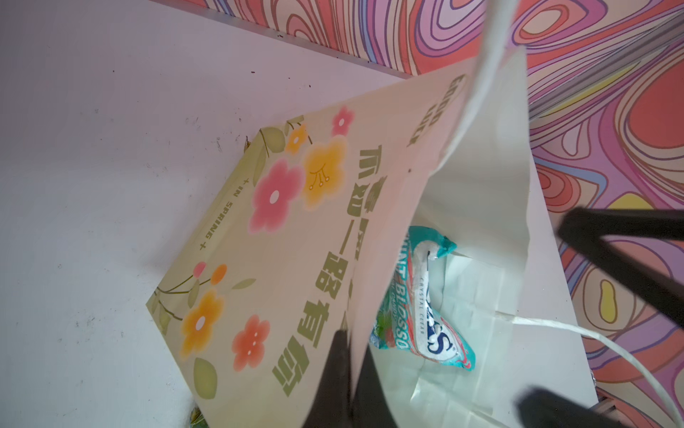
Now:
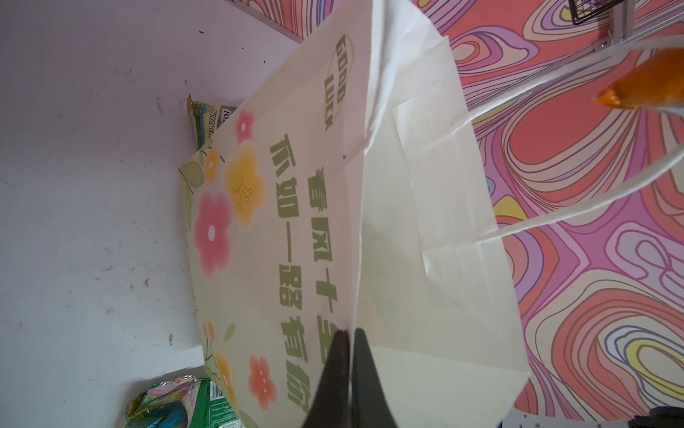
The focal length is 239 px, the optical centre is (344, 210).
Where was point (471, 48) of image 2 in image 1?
[557, 14]
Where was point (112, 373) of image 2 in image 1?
[183, 379]
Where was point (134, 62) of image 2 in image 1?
[200, 111]
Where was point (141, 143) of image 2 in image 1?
[205, 179]
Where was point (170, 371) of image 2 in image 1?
hidden
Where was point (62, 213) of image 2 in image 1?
[149, 243]
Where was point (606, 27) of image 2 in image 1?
out of view
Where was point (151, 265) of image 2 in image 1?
hidden
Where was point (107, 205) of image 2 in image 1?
[180, 234]
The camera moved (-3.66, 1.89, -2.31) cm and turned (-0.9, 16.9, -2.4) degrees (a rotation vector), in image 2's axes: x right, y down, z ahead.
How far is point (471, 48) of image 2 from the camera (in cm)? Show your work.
Match in image 1: (557, 14)
Lens distortion: small, but non-square pixels can throw off triangulation
Depth: about 60.3 cm
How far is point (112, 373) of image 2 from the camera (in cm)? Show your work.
Match in image 1: (183, 379)
Lens distortion: small, but non-square pixels can throw off triangulation
Depth: about 23.1 cm
